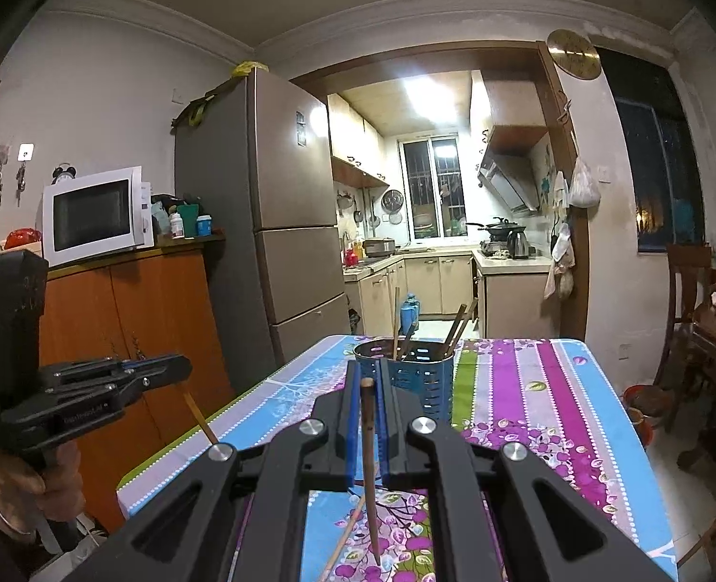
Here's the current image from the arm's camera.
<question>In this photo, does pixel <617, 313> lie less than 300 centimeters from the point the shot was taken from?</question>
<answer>yes</answer>
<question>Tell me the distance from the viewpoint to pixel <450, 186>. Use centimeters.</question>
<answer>344.0</answer>
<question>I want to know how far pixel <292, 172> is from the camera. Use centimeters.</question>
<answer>113.7</answer>
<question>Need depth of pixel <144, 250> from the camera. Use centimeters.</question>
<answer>80.6</answer>
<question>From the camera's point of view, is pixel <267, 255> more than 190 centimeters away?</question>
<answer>no</answer>
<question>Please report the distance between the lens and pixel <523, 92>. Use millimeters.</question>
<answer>1301</answer>
